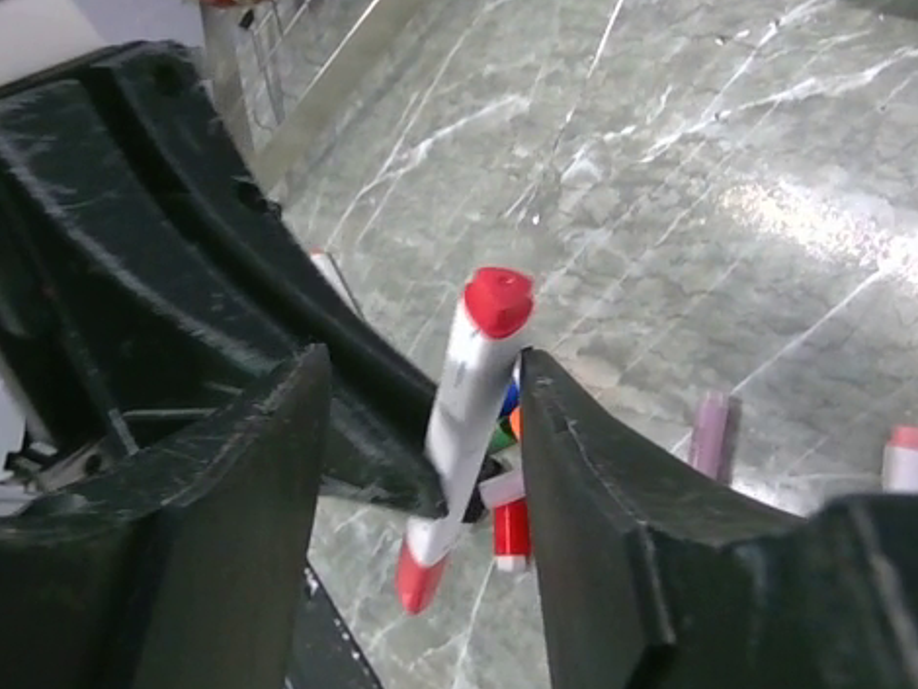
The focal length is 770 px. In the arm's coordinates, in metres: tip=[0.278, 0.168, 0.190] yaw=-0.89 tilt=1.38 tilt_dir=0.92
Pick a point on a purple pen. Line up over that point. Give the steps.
Purple pen: at (709, 436)
Where the gripper would land: (841, 460)
Gap right in the image ≈ -0.044 m
Gap up in the image ≈ 0.014 m
Image right, in the arm's axes = (cos(yaw), sin(yaw)) = (cos(-0.89), sin(-0.89)) = (0.629, -0.777)
Image up, in the arm's axes = (-sin(yaw), cos(yaw)) = (0.777, 0.629)
Move = gap right * image right + gap up * image up = -0.044 * (0.629, -0.777) + 0.014 * (0.777, 0.629) = (-0.017, 0.043) m
Goal = tip + move = (0.278, 0.168) + (-0.017, 0.043) = (0.261, 0.211) m
Distance to move = sqrt((-0.017)^2 + 0.043^2) = 0.046 m
Already lined up (within 0.02 m)? 0.046 >= 0.02, so no
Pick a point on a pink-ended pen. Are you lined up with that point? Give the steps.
Pink-ended pen: at (497, 303)
Where the gripper would land: (841, 460)
Gap right in the image ≈ 0.027 m, after correcting for the viewing angle (in raw pixels, the point is left of the landing spot)
Gap up in the image ≈ 0.005 m
Image right, in the arm's axes = (cos(yaw), sin(yaw)) = (cos(-0.89), sin(-0.89)) = (0.629, -0.777)
Image up, in the arm's axes = (-sin(yaw), cos(yaw)) = (0.777, 0.629)
Move = gap right * image right + gap up * image up = 0.027 * (0.629, -0.777) + 0.005 * (0.777, 0.629) = (0.021, -0.018) m
Goal = tip + move = (0.278, 0.168) + (0.021, -0.018) = (0.299, 0.150) m
Distance to move = sqrt(0.021^2 + (-0.018)^2) = 0.028 m
Lined up (within 0.02 m)? 0.028 >= 0.02, so no
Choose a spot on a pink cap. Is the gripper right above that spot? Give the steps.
Pink cap: at (917, 440)
Where the gripper would land: (841, 460)
Gap right in the image ≈ 0.026 m
Gap up in the image ≈ 0.003 m
Image right, in the arm's axes = (cos(yaw), sin(yaw)) = (cos(-0.89), sin(-0.89)) = (0.629, -0.777)
Image up, in the arm's axes = (-sin(yaw), cos(yaw)) = (0.777, 0.629)
Move = gap right * image right + gap up * image up = 0.026 * (0.629, -0.777) + 0.003 * (0.777, 0.629) = (0.019, -0.018) m
Goal = tip + move = (0.278, 0.168) + (0.019, -0.018) = (0.297, 0.150) m
Distance to move = sqrt(0.019^2 + (-0.018)^2) = 0.026 m
Lined up (within 0.02 m)? 0.026 >= 0.02, so no
